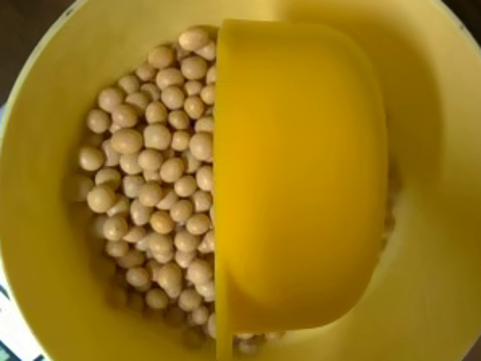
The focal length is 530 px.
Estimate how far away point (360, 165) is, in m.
0.09
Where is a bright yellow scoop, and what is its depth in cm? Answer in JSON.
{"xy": [299, 116], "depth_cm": 8.7}
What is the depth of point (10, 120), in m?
0.11
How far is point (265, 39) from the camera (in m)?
0.09
